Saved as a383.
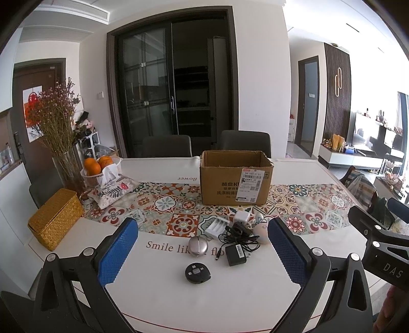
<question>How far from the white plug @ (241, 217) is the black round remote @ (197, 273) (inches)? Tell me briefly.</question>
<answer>approx 9 in</answer>
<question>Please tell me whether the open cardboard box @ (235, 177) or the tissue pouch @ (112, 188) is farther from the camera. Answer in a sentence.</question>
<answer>The tissue pouch is farther.</answer>
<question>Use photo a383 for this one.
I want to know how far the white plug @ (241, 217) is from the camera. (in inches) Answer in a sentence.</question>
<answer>I'd say 18 in.</answer>
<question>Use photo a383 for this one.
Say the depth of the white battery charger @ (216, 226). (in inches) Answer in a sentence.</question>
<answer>I'd say 18 in.</answer>
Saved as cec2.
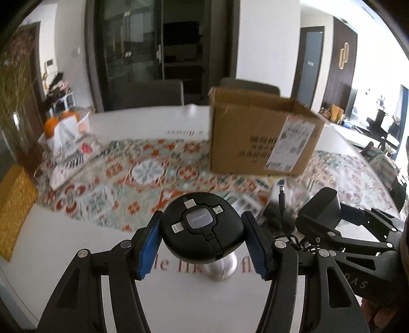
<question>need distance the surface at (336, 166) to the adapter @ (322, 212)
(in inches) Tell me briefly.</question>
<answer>Somewhere around 17 in.</answer>
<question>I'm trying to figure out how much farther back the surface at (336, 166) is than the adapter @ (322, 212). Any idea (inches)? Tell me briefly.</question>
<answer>About 10 in.</answer>
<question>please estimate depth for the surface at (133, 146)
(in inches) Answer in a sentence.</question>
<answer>Its depth is about 17 in.</answer>
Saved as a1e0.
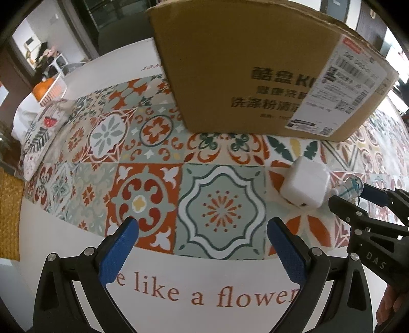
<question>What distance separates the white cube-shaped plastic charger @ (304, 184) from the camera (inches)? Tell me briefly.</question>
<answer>Around 5 in.</answer>
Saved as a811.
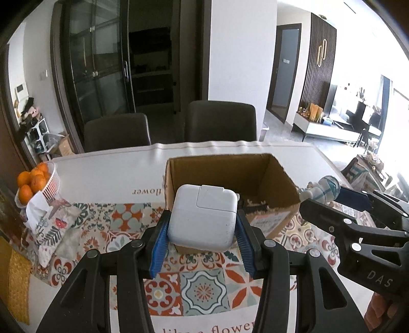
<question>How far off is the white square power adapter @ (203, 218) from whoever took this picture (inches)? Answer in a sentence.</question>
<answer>It's roughly 4 in from the lens.</answer>
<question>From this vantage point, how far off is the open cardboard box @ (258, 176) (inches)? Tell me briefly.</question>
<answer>Looks like 15 in.</answer>
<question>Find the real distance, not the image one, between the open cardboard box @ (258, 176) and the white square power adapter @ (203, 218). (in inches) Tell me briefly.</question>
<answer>Best guess: 12 in.</answer>
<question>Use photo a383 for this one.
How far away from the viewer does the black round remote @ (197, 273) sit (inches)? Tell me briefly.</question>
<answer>Somewhere near 12 in.</answer>
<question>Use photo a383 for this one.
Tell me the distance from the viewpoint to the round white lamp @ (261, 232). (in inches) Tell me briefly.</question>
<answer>15 in.</answer>
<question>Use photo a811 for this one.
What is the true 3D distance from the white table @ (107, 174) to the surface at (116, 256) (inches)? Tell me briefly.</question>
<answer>About 20 in.</answer>
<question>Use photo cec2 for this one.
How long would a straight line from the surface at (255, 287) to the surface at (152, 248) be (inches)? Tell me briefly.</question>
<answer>7 in</answer>
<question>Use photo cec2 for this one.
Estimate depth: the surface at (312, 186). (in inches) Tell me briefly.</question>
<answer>12 in.</answer>
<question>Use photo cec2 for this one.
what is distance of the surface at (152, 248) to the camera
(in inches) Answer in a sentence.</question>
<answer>It's about 3 in away.</answer>
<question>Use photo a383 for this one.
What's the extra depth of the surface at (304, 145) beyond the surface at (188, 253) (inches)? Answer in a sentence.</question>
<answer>The gap is 112 in.</answer>
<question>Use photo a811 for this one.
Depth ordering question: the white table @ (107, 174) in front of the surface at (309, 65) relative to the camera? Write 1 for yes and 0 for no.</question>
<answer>1</answer>
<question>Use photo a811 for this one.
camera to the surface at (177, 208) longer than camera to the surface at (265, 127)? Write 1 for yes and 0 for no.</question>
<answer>0</answer>
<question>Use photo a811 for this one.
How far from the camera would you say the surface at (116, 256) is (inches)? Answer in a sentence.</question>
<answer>The depth is 3 in.</answer>
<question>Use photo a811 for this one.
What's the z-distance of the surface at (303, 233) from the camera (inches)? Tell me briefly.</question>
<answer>Looks like 13 in.</answer>
